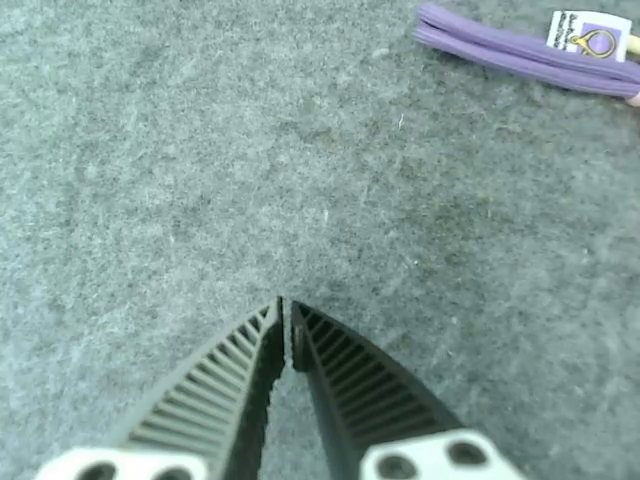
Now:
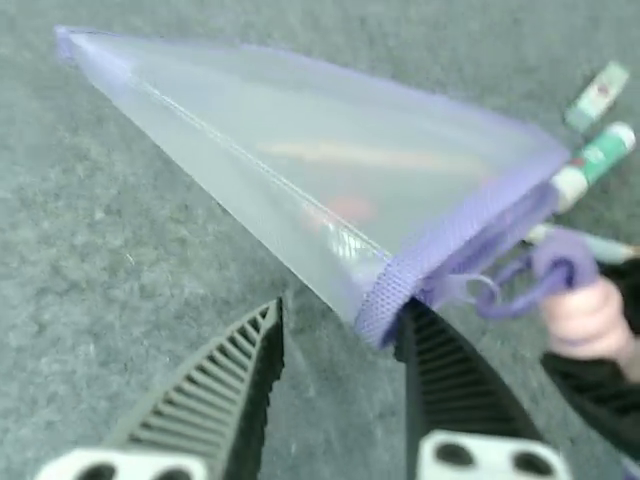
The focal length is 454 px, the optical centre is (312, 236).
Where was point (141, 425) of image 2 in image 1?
on the gripper
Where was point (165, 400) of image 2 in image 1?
on the gripper
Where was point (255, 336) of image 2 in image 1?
on the gripper
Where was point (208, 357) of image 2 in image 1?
on the gripper
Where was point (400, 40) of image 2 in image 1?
out of view
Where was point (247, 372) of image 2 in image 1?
on the gripper
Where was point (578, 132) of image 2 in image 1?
out of view
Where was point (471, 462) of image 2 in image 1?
on the gripper
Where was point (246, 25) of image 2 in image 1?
out of view
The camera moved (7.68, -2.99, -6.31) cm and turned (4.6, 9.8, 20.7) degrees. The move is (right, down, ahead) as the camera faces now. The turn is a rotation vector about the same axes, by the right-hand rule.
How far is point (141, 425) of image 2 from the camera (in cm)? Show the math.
Match in image 1: it moves with the camera, so can't triangulate
Estimated depth ≈ 8.4 cm
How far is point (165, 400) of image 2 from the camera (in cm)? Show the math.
Match in image 1: it moves with the camera, so can't triangulate
Estimated depth ≈ 9.1 cm
